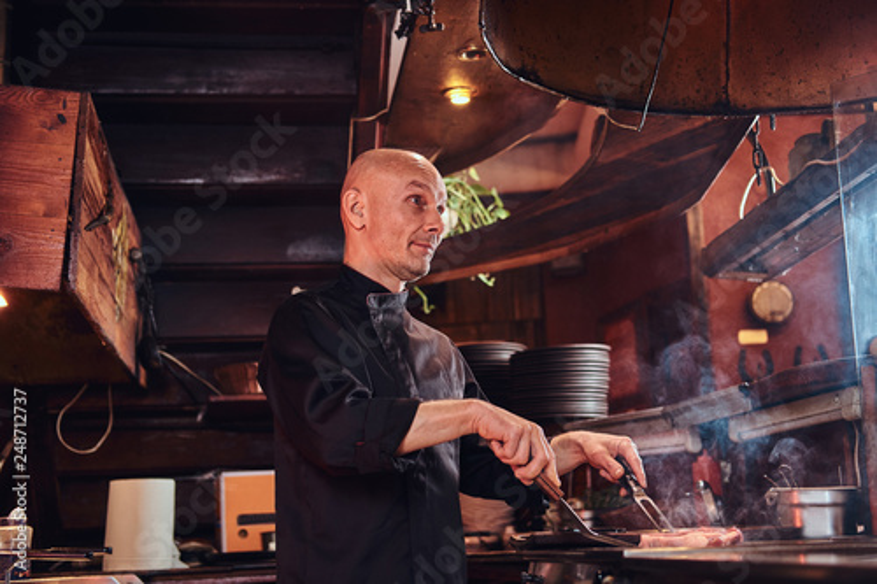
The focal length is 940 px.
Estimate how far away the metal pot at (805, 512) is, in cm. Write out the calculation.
Endpoints: (765, 499), (857, 497)
True size ≈ 23.6 cm
Size in the image = √((857 − 765)² + (499 − 497)²) = 92 px
Distance from the camera = focal length × true size / size in the image = 940 × 23.6 / 92 = 241.1 cm
